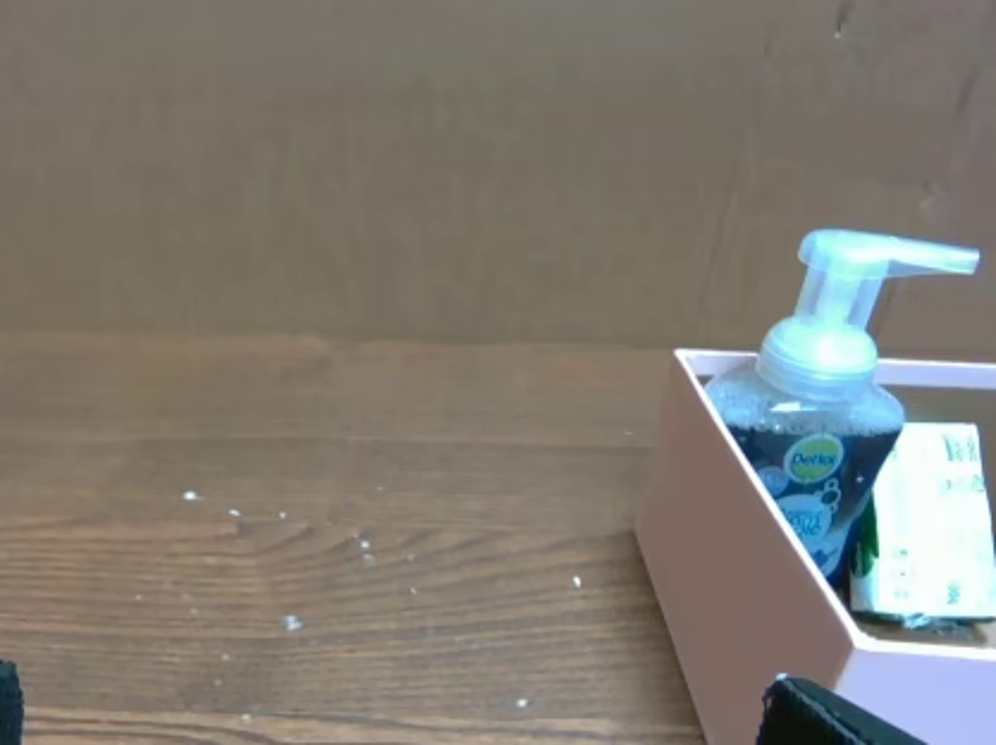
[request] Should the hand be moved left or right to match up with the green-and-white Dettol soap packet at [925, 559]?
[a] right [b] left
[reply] a
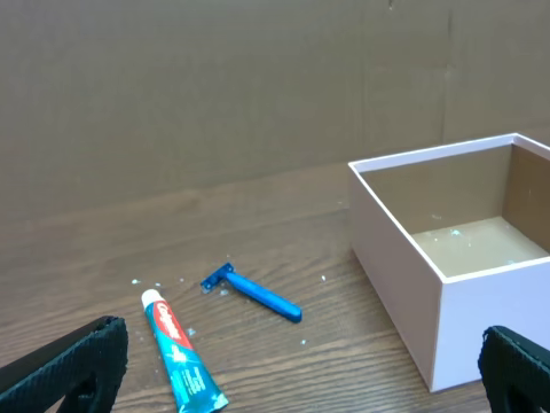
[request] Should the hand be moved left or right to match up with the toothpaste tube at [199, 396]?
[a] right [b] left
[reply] b
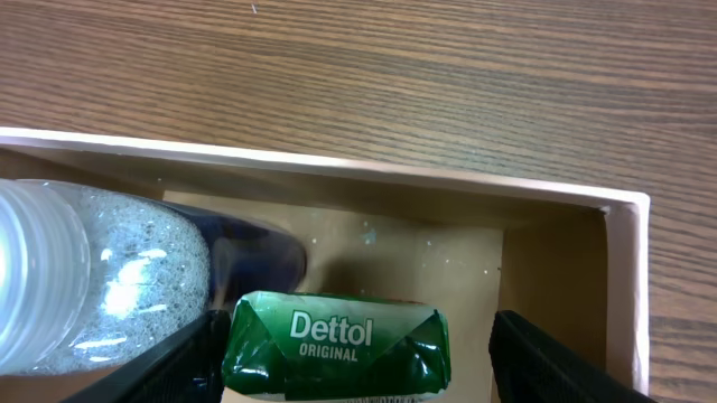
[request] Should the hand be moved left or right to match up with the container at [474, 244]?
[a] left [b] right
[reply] b
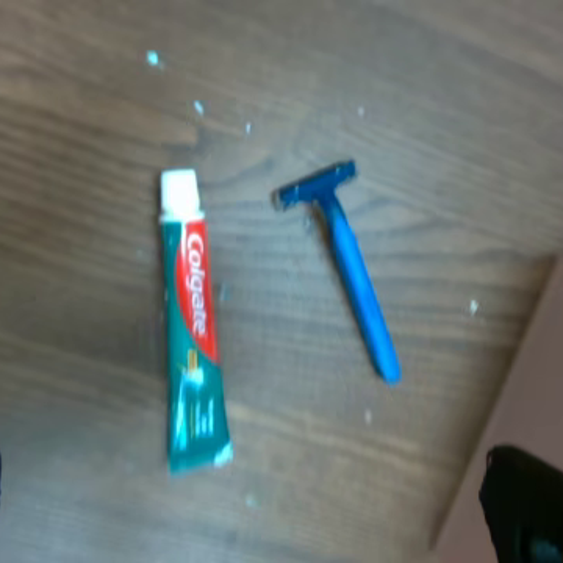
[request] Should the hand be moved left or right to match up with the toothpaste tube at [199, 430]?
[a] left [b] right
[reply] a
